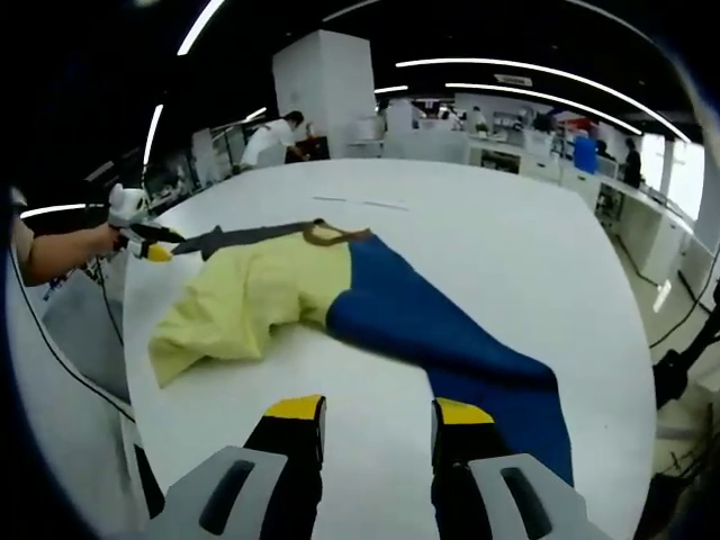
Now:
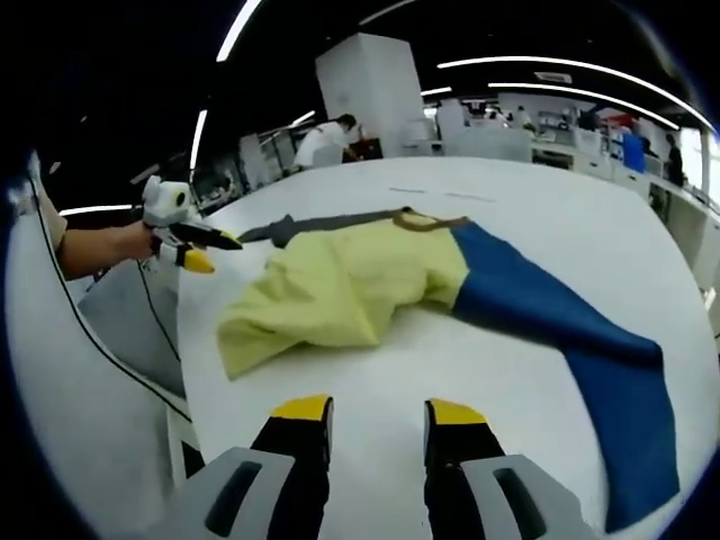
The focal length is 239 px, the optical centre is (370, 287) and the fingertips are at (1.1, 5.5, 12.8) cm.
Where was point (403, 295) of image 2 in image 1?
[277, 315]
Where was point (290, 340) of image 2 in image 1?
[196, 354]
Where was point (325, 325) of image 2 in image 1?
[219, 342]
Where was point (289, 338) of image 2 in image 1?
[195, 352]
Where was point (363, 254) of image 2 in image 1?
[263, 272]
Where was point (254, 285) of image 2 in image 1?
[174, 305]
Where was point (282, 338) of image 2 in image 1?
[190, 352]
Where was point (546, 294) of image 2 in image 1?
[421, 311]
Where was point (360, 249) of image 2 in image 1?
[263, 266]
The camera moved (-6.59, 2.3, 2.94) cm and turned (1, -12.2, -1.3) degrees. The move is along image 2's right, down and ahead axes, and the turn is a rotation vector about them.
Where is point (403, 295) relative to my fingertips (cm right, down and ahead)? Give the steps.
Match in image 1: (277, 315)
Lens distortion: too large to triangulate
Depth by eye ≈ 18.7 cm
Right of the camera = (x - centre x) × depth / focal length = (403 - 370) × 18.7 / 239 = 2.6 cm
Down from the camera = (y - centre y) × depth / focal length = (295 - 287) × 18.7 / 239 = 0.6 cm
From the fingertips = (right, down, depth) - fingertips = (2.6, 0.6, 18.7) - (1.1, 5.5, 12.8) = (1.5, -4.9, 5.9) cm
Between the fingers? no
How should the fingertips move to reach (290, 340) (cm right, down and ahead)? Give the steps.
Match in image 1: (196, 354)
Lens distortion: too large to triangulate
Depth by eye ≈ 19.4 cm
Right of the camera ≈ -6.9 cm
Down from the camera ≈ 4.5 cm
From the fingertips = (right, down, depth) - fingertips = (-6.9, 4.5, 19.4) - (1.1, 5.5, 12.8) = (-8.0, -1.0, 6.6) cm
Between the fingers? no
